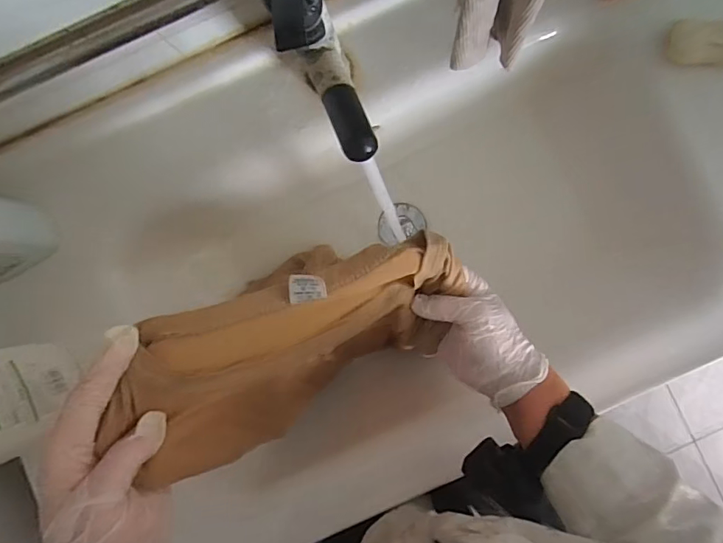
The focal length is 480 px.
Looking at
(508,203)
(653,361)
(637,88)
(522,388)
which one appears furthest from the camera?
(508,203)

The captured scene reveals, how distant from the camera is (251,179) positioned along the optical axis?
1.858 ft

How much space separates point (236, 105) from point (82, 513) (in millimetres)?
382

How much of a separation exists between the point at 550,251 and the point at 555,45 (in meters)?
0.248

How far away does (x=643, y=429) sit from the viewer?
1.164 meters

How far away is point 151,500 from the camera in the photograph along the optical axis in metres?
0.318

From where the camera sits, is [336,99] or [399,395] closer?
[336,99]

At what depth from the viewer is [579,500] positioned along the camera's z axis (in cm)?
32.8

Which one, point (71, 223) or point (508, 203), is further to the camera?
point (508, 203)

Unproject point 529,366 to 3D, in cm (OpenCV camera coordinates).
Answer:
(13.2, 7.3, 36.6)

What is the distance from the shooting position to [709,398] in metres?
1.164

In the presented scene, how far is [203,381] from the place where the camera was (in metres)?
0.340

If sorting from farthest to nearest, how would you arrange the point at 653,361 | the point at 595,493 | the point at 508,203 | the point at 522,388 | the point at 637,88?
the point at 508,203 > the point at 653,361 > the point at 637,88 > the point at 522,388 > the point at 595,493

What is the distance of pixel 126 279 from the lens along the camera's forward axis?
55.1cm

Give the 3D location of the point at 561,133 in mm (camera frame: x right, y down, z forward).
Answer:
(244, -167, 555)

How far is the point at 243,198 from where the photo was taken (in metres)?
0.585

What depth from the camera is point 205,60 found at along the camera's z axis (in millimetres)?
501

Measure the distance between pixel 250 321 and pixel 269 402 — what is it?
0.378 ft

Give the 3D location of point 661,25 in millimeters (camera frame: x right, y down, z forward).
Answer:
(302, -248, 445)

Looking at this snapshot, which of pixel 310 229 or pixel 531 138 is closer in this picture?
pixel 531 138

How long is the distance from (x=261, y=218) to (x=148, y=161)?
14.8 cm

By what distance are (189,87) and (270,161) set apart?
0.105 meters

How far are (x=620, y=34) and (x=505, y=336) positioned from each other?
1.178 ft
